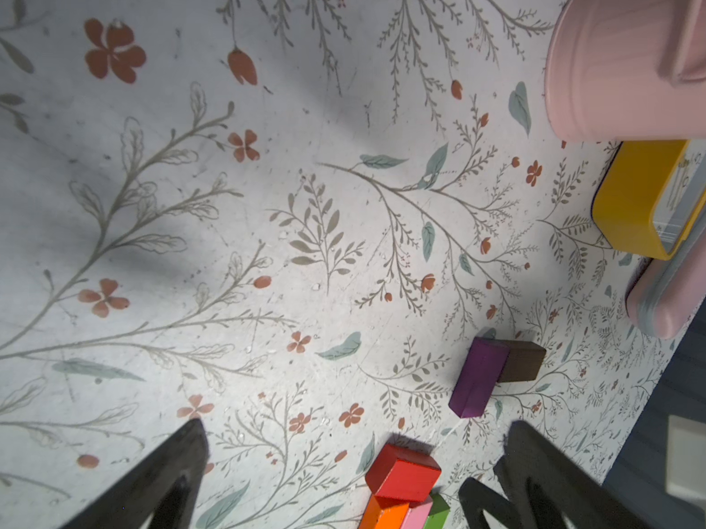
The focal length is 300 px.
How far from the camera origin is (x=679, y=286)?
324mm

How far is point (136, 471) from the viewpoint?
72mm

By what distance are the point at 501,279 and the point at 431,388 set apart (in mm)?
94

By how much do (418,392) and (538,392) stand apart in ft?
0.599

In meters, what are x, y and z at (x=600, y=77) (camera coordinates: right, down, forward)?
(0.139, -0.098, 0.167)

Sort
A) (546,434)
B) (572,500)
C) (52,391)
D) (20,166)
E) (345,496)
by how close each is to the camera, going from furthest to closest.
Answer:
1. (546,434)
2. (345,496)
3. (52,391)
4. (20,166)
5. (572,500)

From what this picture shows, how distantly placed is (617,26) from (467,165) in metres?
0.096

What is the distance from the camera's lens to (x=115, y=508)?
63 millimetres

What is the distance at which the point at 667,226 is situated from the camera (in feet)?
0.918

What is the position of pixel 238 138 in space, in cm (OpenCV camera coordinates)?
(-4.5, -4.7, 12.1)

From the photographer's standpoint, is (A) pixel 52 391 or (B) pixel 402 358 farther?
(B) pixel 402 358

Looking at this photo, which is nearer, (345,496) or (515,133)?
(515,133)

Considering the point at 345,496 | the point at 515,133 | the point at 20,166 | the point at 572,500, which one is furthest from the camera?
the point at 345,496

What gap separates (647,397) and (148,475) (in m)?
0.757

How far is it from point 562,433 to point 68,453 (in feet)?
1.585

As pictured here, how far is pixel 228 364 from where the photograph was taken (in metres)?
0.146

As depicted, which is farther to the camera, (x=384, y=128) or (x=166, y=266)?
(x=384, y=128)

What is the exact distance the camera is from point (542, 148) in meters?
0.209

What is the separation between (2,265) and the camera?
0.327 feet

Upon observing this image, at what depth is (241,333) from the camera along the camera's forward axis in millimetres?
144

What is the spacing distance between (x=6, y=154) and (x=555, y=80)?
261 millimetres

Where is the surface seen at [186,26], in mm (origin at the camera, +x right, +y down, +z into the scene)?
(-57, -76, 104)

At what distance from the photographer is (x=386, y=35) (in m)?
0.136
